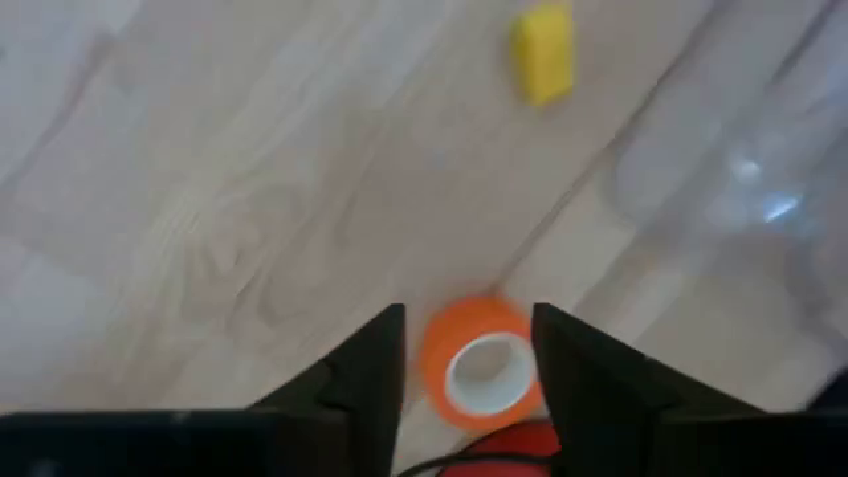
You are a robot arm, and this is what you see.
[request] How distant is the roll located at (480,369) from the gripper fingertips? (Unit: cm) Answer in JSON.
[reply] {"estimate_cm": 13.0}
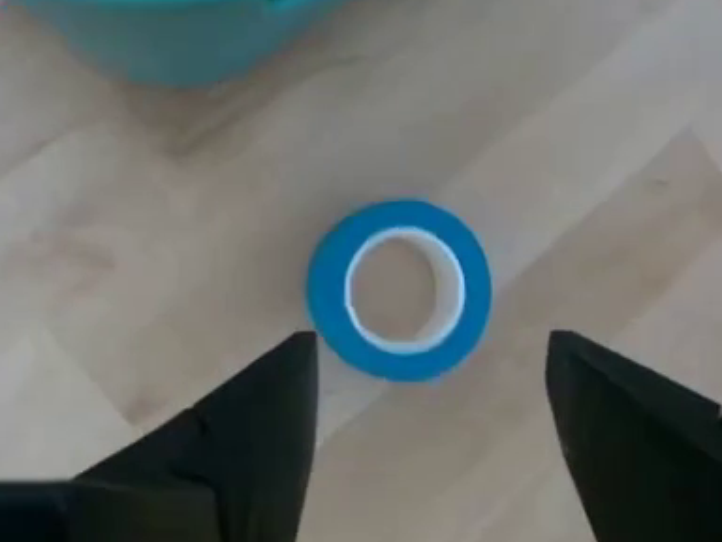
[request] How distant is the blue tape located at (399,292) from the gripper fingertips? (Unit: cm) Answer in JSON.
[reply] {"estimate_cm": 12.2}
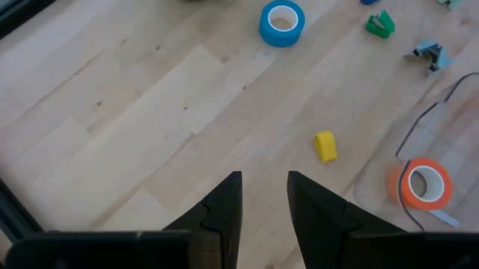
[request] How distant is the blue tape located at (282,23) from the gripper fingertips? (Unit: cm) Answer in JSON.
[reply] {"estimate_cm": 31.0}
